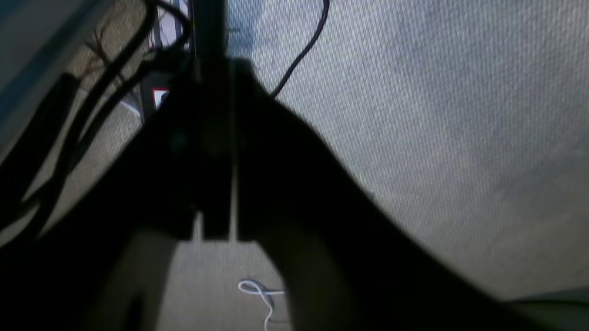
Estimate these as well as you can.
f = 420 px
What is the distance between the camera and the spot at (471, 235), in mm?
634 millimeters
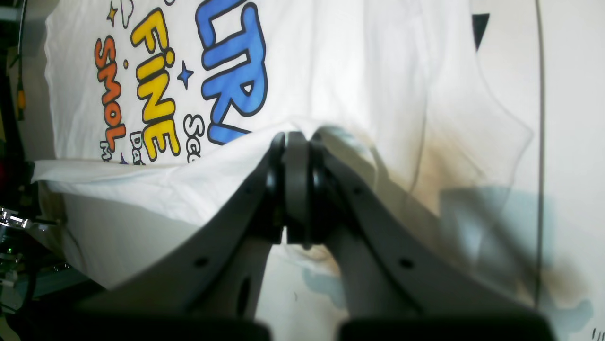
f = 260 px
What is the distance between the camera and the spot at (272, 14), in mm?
182 millimeters
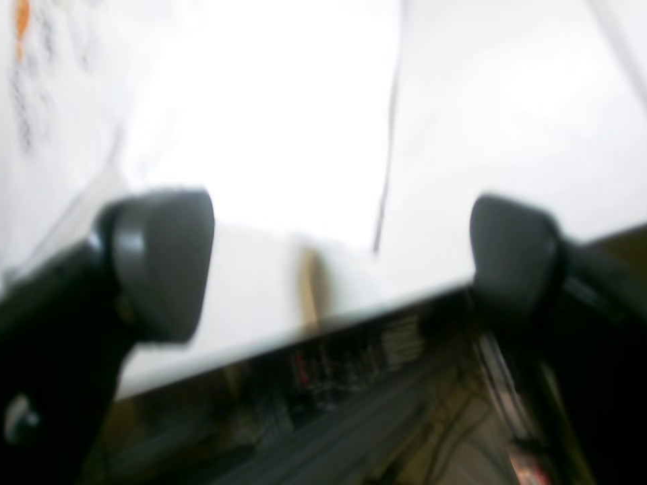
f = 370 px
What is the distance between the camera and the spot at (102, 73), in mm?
271 millimeters
